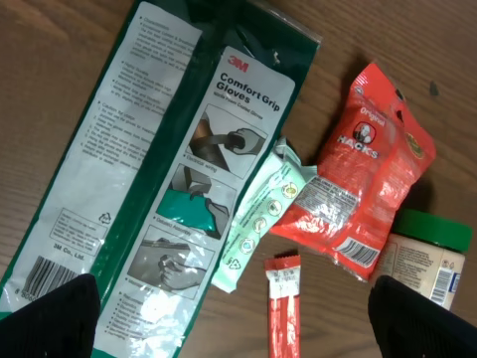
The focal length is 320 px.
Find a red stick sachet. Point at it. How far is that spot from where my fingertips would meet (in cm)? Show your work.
Where the fingertips would meet: at (228, 293), depth ≈ 9.5 cm
Red stick sachet: at (281, 308), depth ≈ 29.0 cm
Ahead = object depth - fingertip depth = 29.0 - 9.5 = 19.5 cm
Right of the fingertips ≈ 4.6 cm
Down from the fingertips ≈ 8.3 cm
Total distance = √(ahead² + right² + down²) = √(19.5² + 4.6² + 8.3²) = 21.7 cm
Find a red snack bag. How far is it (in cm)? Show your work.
Location: (364, 169)
Opposite edges: (320, 253), (404, 103)
Span in the image = √((404 - 320)² + (253 - 103)²) = 172 px
True span ≈ 15.3 cm
Distance = focal length · true span / span in the image = 320 · 15.3 / 172 = 28.5 cm
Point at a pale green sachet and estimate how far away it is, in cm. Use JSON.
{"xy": [259, 213], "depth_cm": 25.4}
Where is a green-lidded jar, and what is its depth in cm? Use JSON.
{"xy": [423, 260], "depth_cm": 26.4}
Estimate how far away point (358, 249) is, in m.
0.28
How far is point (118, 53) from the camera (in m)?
0.23
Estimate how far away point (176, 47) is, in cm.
23.2
